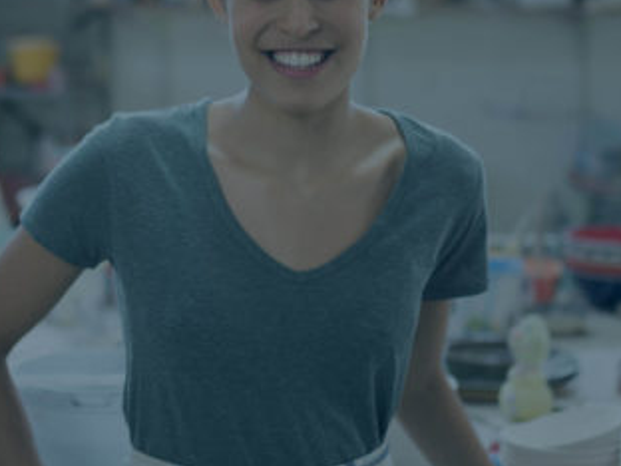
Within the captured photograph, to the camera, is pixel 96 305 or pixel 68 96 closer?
pixel 96 305

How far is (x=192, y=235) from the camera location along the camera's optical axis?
1.26m

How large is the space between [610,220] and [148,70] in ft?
7.28

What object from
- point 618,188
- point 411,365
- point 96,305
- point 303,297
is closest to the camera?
point 303,297

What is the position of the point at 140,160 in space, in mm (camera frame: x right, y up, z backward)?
(-176, 75, -1279)

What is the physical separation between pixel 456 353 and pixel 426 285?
1.03 meters

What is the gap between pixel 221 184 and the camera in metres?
1.30

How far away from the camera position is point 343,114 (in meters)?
1.38

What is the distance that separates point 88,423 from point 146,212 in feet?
1.74

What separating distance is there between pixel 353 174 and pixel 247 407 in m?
0.29

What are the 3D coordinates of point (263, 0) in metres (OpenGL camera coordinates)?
(-0.05, 0.24, -1.27)

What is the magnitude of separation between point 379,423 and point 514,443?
1.85 feet

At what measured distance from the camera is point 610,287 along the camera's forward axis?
10.2 feet

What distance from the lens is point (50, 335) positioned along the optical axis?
2.68 metres

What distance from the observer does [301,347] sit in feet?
4.13

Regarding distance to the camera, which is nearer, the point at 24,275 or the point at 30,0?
the point at 24,275

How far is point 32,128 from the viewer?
19.3 ft

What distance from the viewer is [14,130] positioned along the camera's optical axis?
234 inches

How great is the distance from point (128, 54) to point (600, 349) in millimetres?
3619

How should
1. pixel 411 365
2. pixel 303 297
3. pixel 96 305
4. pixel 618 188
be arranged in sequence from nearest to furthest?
pixel 303 297
pixel 411 365
pixel 96 305
pixel 618 188

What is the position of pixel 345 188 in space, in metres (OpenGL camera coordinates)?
(0.04, 0.05, -1.37)

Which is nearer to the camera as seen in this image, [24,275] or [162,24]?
[24,275]

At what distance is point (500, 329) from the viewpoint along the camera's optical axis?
278cm
